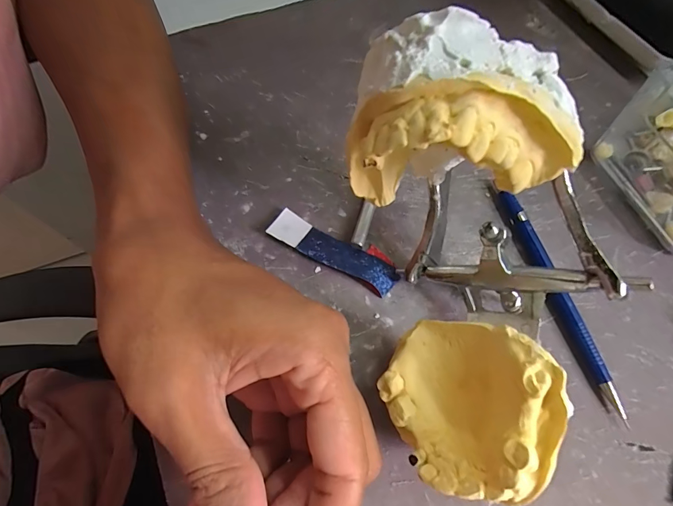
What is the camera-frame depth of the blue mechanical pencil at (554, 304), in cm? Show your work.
Edges: (501, 192), (622, 421)
True size across the line of sight ≈ 13.9 cm
Apparent size = √((622 − 501)² + (421 − 192)²) = 259 px
Focal length ≈ 350 px
Distance from the camera = focal length × true size / apparent size = 350 × 13.9 / 259 = 18.8 cm
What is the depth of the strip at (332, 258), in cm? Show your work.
Edges: (274, 220), (394, 284)
True size across the line of sight ≈ 7.5 cm
Apparent size = √((394 − 274)² + (284 − 220)²) = 136 px
Distance from the camera = focal length × true size / apparent size = 350 × 7.5 / 136 = 19.3 cm
